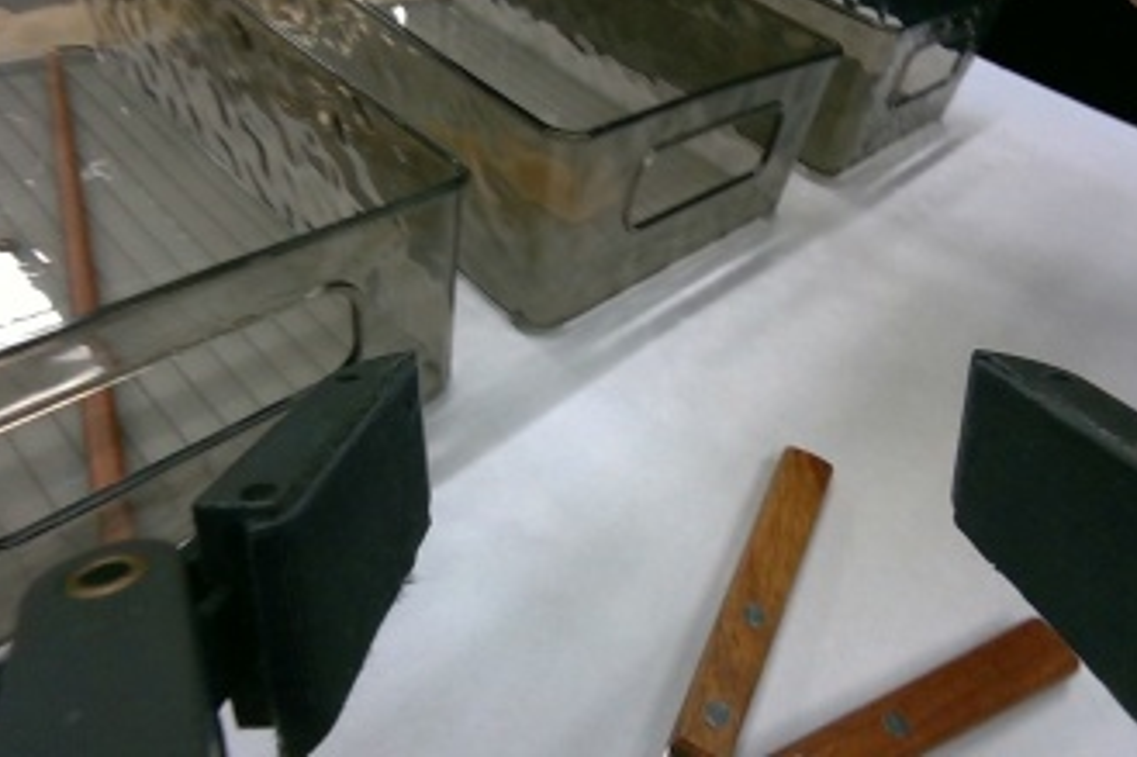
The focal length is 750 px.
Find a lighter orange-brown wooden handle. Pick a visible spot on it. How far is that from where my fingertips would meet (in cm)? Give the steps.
Where the fingertips would meet: at (696, 393), depth ~ 11.4 cm
Lighter orange-brown wooden handle: at (737, 648), depth ~ 17.5 cm
Ahead = object depth - fingertip depth = 17.5 - 11.4 = 6.1 cm
Right of the fingertips ~ 1.5 cm
Down from the fingertips ~ 6.4 cm
Distance = sqrt(ahead**2 + right**2 + down**2) = sqrt(6.1**2 + 1.5**2 + 6.4**2) = 9.0 cm
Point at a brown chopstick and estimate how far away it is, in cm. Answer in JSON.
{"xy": [112, 523], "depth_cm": 15.7}
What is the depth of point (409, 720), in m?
0.160
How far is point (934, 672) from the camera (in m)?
0.182
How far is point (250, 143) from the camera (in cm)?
25.7
